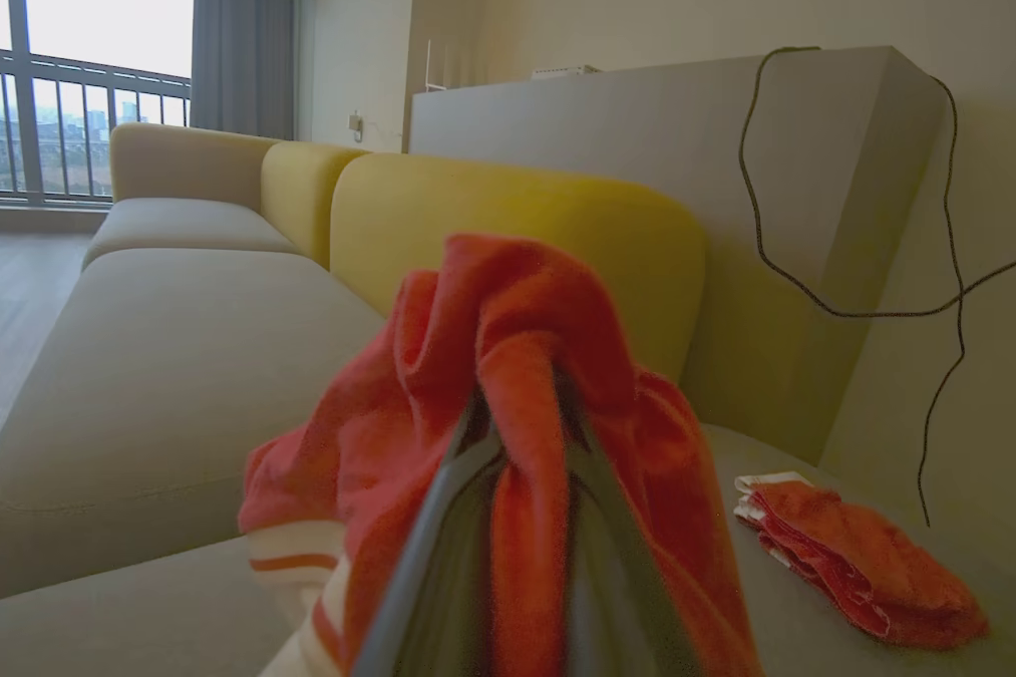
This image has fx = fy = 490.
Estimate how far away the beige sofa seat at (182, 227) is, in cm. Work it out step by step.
Physical span: about 55.1 cm
Edges: (96, 233), (266, 222)
Span in pixels = sqrt((266 - 96)^2 + (233 - 222)^2) = 170 px
Depth = focal length * physical span / span in pixels = 490 * 55.1 / 170 = 158.8 cm
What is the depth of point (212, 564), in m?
0.348
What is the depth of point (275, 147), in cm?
231.2
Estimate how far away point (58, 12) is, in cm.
263.5
